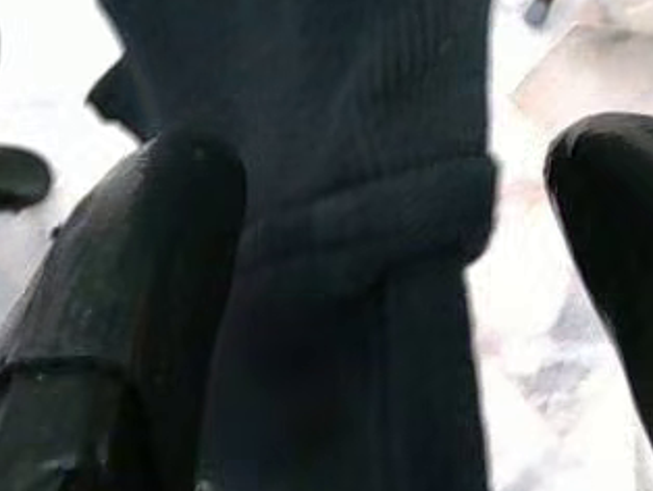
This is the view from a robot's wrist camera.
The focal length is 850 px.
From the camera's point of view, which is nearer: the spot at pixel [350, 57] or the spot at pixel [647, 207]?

spot at pixel [647, 207]

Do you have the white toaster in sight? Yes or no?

No.

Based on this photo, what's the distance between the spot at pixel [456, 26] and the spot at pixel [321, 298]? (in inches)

1.4

